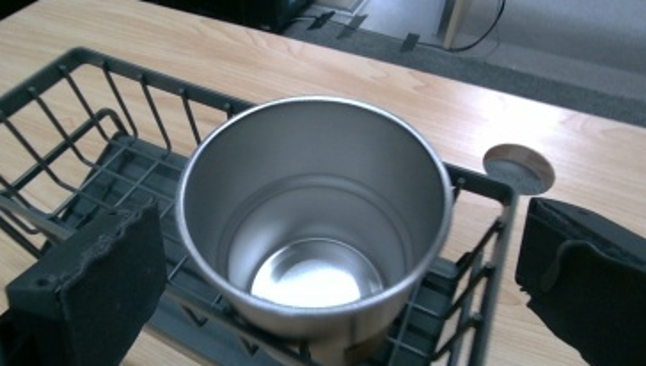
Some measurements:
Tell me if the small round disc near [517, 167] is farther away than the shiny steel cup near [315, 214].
Yes.
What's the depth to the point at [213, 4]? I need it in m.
It's 1.350 m away.
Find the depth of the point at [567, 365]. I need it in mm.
I'd estimate 203 mm.
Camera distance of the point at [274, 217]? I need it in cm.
Maybe 16.3 cm.
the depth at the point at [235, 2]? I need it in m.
Its depth is about 1.333 m.
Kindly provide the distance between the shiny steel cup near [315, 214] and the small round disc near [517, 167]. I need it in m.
~0.209 m
